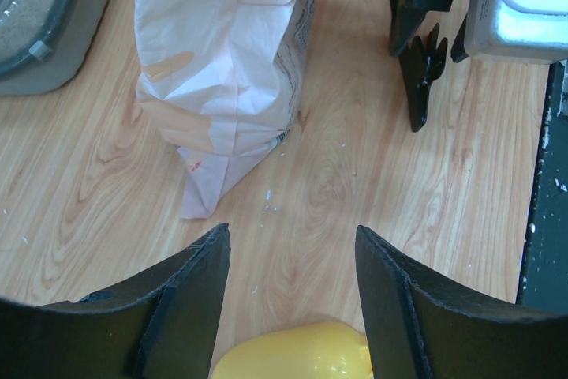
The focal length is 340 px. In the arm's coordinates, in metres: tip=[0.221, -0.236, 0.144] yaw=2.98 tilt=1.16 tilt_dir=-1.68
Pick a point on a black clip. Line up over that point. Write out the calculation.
Black clip: pixel (422, 58)
Where the gripper would land: (309, 257)
Offset right in the picture ~ 0.098 m
Offset up in the picture ~ 0.163 m
Picture right, in the arm's axes = (cos(yaw), sin(yaw)) = (cos(2.98), sin(2.98)) = (-0.987, 0.161)
Picture up, in the arm's axes = (-sin(yaw), cos(yaw)) = (-0.161, -0.987)
Move = offset right * picture right + offset up * picture up = 0.098 * (-0.987, 0.161) + 0.163 * (-0.161, -0.987) = (-0.123, -0.145) m
New position = tip + move = (0.221, -0.236) + (-0.123, -0.145) = (0.098, -0.381) m
Distance to move = sqrt((-0.123)**2 + (-0.145)**2) = 0.190 m
Lined up before moving (within 0.02 m)? 0.190 >= 0.02, so no
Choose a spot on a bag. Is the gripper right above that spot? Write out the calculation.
Bag: pixel (222, 47)
Where the gripper would land: (309, 257)
Offset right in the picture ~ -0.033 m
Offset up in the picture ~ 0.090 m
Picture right, in the arm's axes = (cos(yaw), sin(yaw)) = (cos(2.98), sin(2.98)) = (-0.987, 0.161)
Picture up, in the arm's axes = (-sin(yaw), cos(yaw)) = (-0.161, -0.987)
Move = offset right * picture right + offset up * picture up = -0.033 * (-0.987, 0.161) + 0.090 * (-0.161, -0.987) = (0.018, -0.094) m
New position = tip + move = (0.221, -0.236) + (0.018, -0.094) = (0.239, -0.330) m
Distance to move = sqrt(0.018**2 + (-0.094)**2) = 0.096 m
Lined up (within 0.02 m)? 0.096 >= 0.02, so no
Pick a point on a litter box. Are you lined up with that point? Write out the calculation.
Litter box: pixel (22, 39)
Where the gripper would land: (309, 257)
Offset right in the picture ~ -0.219 m
Offset up in the picture ~ 0.162 m
Picture right, in the arm's axes = (cos(yaw), sin(yaw)) = (cos(2.98), sin(2.98)) = (-0.987, 0.161)
Picture up, in the arm's axes = (-sin(yaw), cos(yaw)) = (-0.161, -0.987)
Move = offset right * picture right + offset up * picture up = -0.219 * (-0.987, 0.161) + 0.162 * (-0.161, -0.987) = (0.190, -0.195) m
New position = tip + move = (0.221, -0.236) + (0.190, -0.195) = (0.411, -0.431) m
Distance to move = sqrt(0.190**2 + (-0.195)**2) = 0.272 m
Lined up (within 0.02 m)? 0.272 >= 0.02, so no
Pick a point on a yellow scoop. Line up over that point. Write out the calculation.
Yellow scoop: pixel (319, 350)
Where the gripper would land: (309, 257)
Offset right in the picture ~ 0.009 m
Offset up in the picture ~ -0.066 m
Picture right, in the arm's axes = (cos(yaw), sin(yaw)) = (cos(2.98), sin(2.98)) = (-0.987, 0.161)
Picture up, in the arm's axes = (-sin(yaw), cos(yaw)) = (-0.161, -0.987)
Move = offset right * picture right + offset up * picture up = 0.009 * (-0.987, 0.161) + (-0.066) * (-0.161, -0.987) = (0.002, 0.067) m
New position = tip + move = (0.221, -0.236) + (0.002, 0.067) = (0.223, -0.169) m
Distance to move = sqrt(0.002**2 + 0.067**2) = 0.067 m
Lined up before moving (within 0.02 m)? 0.067 >= 0.02, so no
